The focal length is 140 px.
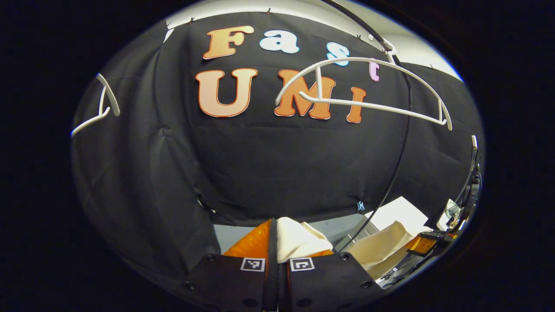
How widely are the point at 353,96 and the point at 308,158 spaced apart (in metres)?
0.630

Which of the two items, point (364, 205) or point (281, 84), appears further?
point (364, 205)

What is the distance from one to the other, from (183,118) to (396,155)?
6.382 ft

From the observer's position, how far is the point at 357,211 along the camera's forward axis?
57.10 inches

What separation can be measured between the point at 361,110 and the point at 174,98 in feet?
4.310

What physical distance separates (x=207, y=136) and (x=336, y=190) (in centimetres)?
119.6

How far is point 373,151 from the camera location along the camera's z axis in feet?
3.543

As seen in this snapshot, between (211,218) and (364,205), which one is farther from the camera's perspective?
(364,205)

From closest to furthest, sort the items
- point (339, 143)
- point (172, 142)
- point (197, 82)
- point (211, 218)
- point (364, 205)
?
point (197, 82) → point (172, 142) → point (339, 143) → point (211, 218) → point (364, 205)

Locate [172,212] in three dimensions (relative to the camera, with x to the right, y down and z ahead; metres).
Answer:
(-0.669, 0.400, 0.626)

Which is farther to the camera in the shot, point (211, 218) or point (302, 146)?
point (211, 218)

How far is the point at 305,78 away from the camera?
2.270 ft

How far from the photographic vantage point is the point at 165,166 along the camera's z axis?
640 millimetres

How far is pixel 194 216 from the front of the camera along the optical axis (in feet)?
2.720

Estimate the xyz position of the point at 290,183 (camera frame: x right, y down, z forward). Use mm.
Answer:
(95, 225, 1039)

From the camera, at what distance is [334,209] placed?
1356mm

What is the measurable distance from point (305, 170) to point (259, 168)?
13.61 inches

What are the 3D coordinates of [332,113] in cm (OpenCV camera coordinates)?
(36.9, -33.5, 83.8)

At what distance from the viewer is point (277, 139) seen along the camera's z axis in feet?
2.792

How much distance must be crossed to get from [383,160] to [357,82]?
0.980 m

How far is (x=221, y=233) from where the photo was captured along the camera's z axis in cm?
109.2

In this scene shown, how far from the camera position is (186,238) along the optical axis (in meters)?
0.659

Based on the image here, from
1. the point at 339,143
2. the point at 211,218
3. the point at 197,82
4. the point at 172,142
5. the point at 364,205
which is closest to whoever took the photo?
the point at 197,82
